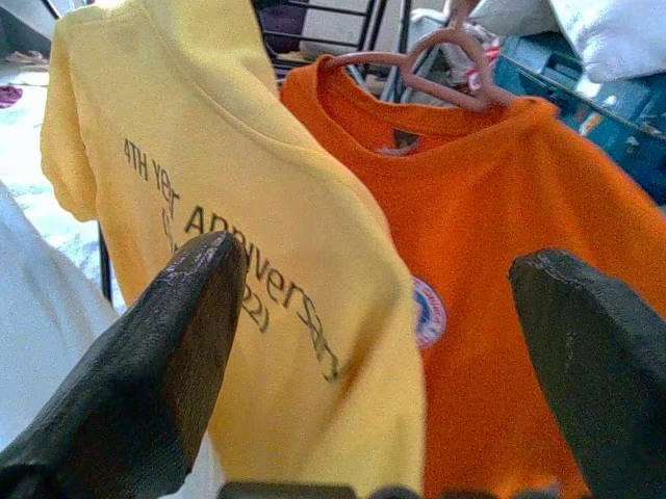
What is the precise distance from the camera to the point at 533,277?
0.09 m

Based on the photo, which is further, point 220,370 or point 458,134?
point 458,134

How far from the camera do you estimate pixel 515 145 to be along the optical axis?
0.827ft

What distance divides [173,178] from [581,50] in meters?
0.71

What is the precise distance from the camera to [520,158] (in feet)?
0.83

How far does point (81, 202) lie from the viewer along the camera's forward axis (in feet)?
1.29

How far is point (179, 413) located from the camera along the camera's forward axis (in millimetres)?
66

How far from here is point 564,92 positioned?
28.72 inches

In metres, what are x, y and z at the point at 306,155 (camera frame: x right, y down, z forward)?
(-0.010, -0.039, 0.180)

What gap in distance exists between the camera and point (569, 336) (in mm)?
79

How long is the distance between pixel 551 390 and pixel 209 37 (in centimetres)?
20.6

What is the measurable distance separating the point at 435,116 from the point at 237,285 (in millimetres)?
235

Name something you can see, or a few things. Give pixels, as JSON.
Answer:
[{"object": "pink hanger", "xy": [447, 63]}]

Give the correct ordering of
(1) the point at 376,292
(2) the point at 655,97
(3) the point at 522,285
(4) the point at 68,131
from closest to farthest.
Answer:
(3) the point at 522,285, (1) the point at 376,292, (4) the point at 68,131, (2) the point at 655,97

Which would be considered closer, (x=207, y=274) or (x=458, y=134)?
(x=207, y=274)

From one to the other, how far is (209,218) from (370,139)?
13.5 cm

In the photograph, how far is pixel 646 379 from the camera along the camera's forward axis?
0.199ft

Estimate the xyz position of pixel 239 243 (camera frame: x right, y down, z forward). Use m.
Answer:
(-0.021, 0.000, 0.097)
